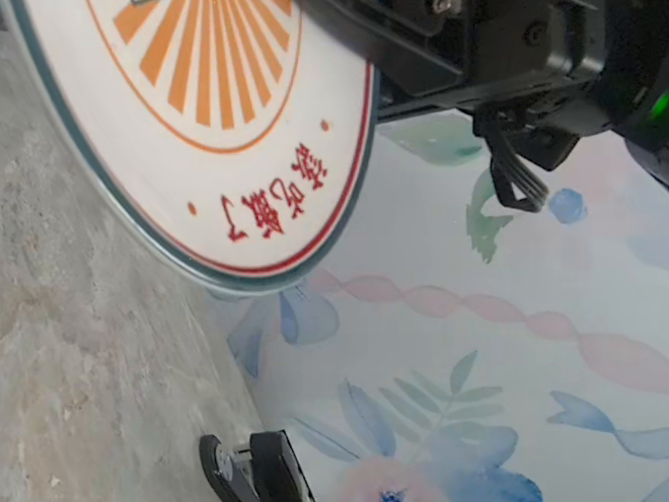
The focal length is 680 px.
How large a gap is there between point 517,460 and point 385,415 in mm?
127

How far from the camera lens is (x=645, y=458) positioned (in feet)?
2.576

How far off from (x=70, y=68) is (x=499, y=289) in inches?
25.98

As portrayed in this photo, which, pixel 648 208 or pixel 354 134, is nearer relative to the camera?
pixel 354 134

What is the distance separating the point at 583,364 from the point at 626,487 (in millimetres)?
122

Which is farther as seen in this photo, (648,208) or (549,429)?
(549,429)

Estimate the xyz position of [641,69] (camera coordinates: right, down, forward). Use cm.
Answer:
(11.4, -6.9, 33.6)

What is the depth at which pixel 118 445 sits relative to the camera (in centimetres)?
42.1

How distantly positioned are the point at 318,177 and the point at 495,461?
63.1cm

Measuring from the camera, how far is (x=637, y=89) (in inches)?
13.28

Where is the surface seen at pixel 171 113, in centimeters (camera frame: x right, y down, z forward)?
(-4.0, -3.2, 16.6)

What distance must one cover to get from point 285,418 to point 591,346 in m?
0.298

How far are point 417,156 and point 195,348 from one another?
0.927 feet

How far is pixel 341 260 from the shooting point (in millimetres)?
754

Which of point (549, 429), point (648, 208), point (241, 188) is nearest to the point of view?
point (241, 188)

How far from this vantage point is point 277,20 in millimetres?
218

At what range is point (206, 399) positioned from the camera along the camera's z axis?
0.600 m

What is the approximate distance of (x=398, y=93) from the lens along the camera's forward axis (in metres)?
0.273

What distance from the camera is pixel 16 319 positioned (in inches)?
13.98

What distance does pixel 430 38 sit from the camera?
9.99 inches

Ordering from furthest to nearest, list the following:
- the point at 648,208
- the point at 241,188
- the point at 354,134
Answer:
1. the point at 648,208
2. the point at 354,134
3. the point at 241,188

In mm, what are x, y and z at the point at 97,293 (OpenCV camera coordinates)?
(-166, 29, 462)
